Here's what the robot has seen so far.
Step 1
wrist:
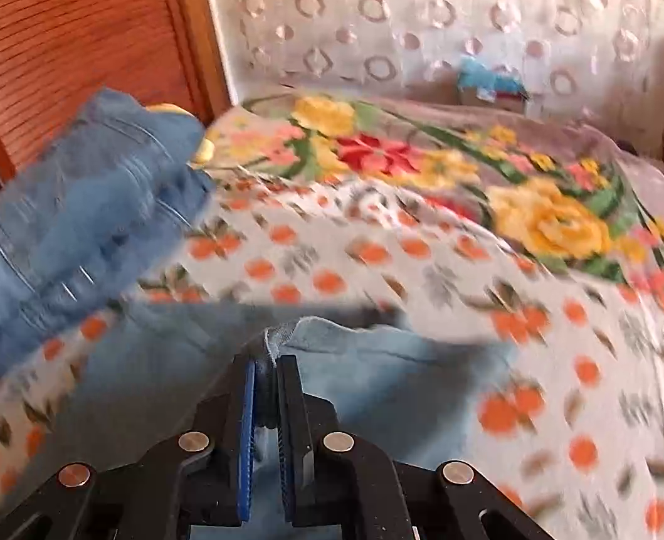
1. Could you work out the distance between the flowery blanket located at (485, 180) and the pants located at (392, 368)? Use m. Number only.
0.778
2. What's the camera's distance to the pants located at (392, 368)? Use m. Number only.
0.197
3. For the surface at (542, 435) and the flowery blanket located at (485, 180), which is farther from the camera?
flowery blanket located at (485, 180)
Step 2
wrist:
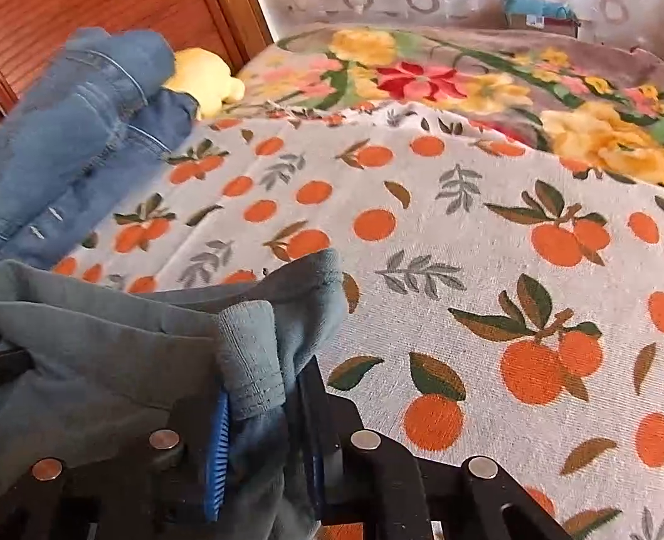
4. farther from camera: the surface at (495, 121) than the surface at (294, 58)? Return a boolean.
false
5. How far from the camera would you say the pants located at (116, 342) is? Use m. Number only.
0.138
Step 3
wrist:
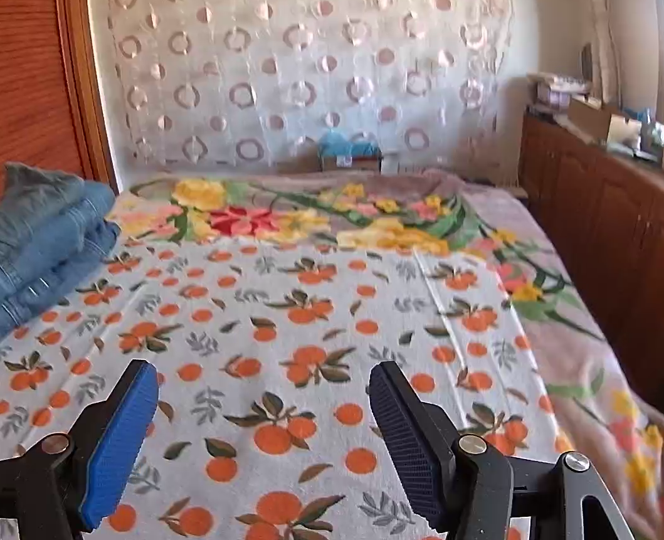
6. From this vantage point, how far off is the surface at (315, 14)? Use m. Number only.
1.714
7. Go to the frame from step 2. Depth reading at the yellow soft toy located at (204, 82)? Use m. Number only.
0.725
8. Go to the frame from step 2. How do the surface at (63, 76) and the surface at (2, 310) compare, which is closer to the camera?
surface at (2, 310)
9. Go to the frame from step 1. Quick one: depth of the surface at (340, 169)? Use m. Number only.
0.899
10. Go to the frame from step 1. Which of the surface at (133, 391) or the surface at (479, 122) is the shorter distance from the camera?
surface at (133, 391)
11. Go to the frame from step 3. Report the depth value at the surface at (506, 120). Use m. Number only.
1.987
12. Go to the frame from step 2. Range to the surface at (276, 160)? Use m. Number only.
0.244
